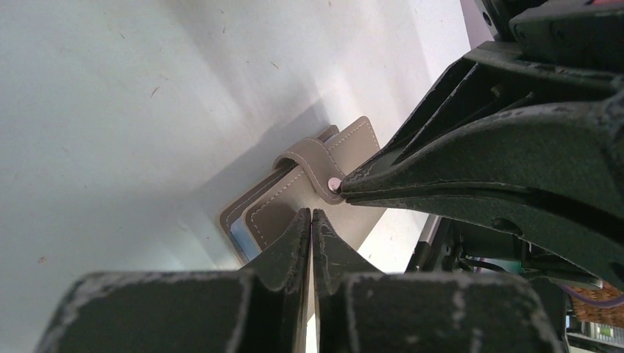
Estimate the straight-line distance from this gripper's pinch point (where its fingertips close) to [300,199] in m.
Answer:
0.009

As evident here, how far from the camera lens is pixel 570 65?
66mm

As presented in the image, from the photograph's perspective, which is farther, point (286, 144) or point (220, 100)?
point (286, 144)

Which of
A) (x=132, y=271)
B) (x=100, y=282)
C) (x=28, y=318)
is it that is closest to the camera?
(x=100, y=282)

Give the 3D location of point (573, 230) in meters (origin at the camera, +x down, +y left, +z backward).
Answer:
(0.012, -0.058, -0.070)

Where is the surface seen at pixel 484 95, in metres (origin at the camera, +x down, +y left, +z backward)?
(-0.030, -0.062, -0.114)

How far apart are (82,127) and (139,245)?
0.047 metres

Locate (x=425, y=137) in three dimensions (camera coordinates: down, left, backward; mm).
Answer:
(-16, -44, -123)

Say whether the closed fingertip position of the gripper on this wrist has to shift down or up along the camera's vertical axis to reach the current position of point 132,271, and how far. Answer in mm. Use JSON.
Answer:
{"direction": "down", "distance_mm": 18}

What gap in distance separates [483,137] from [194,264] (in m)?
0.121

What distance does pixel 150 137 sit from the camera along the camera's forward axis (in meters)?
0.125

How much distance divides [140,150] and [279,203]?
60mm

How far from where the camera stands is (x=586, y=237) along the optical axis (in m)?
0.068

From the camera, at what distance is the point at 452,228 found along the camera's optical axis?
1.168ft

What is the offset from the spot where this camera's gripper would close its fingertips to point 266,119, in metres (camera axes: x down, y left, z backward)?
(-0.049, 0.024, -0.020)

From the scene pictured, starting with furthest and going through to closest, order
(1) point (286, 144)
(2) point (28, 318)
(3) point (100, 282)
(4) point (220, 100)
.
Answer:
(1) point (286, 144) → (4) point (220, 100) → (2) point (28, 318) → (3) point (100, 282)

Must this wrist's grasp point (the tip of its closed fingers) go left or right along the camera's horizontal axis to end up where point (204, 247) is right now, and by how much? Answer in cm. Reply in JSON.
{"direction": "left", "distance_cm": 4.7}

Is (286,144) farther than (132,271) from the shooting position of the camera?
Yes

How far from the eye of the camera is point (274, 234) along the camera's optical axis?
139 mm

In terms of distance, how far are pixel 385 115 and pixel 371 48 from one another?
0.055 meters

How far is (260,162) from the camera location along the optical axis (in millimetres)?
166

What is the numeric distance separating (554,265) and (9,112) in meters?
0.372

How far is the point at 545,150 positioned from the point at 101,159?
132 mm

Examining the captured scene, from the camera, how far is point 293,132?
185mm

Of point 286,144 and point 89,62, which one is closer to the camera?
point 89,62

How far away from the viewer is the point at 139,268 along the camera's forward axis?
0.396ft

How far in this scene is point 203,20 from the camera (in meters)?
0.143
